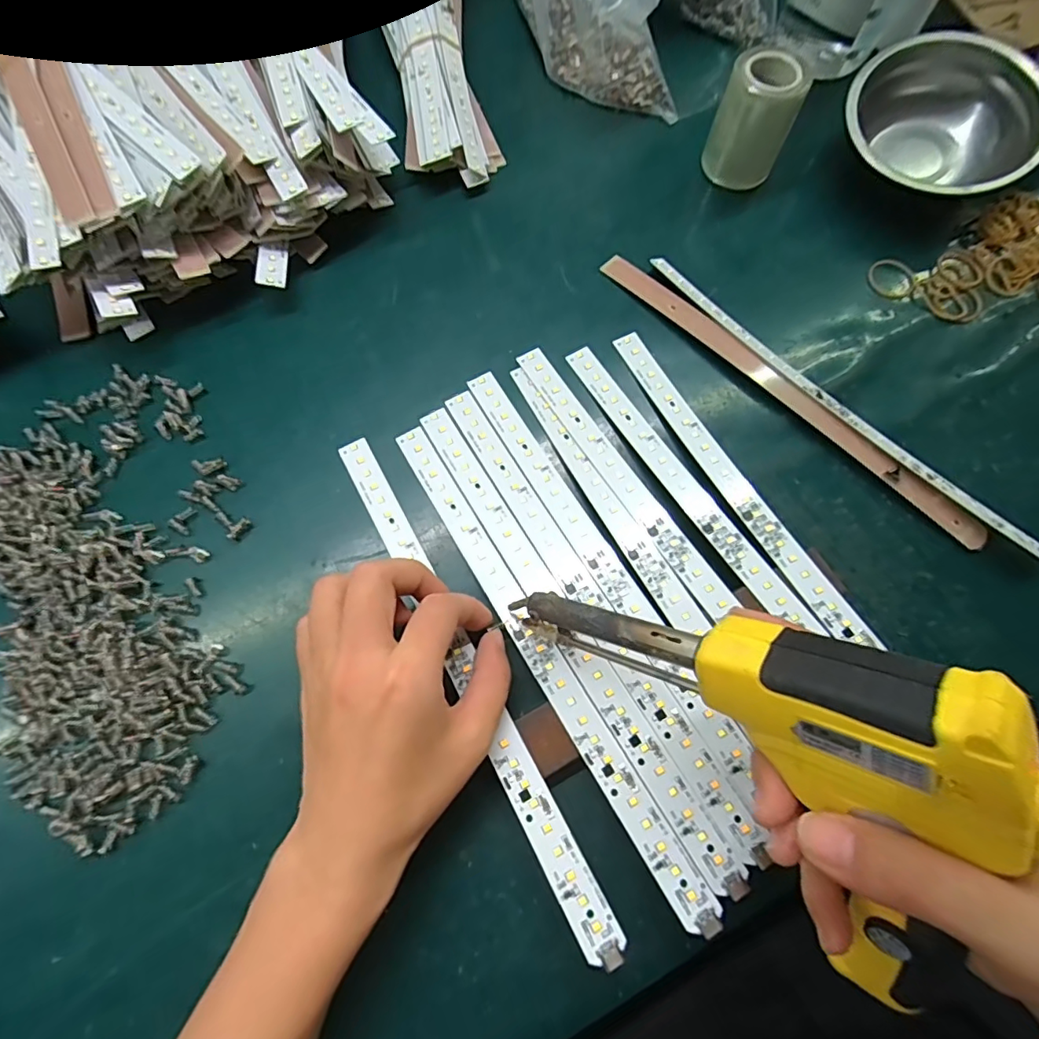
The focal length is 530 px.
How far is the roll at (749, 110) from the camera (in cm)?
36.7
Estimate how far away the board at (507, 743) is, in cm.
26.9
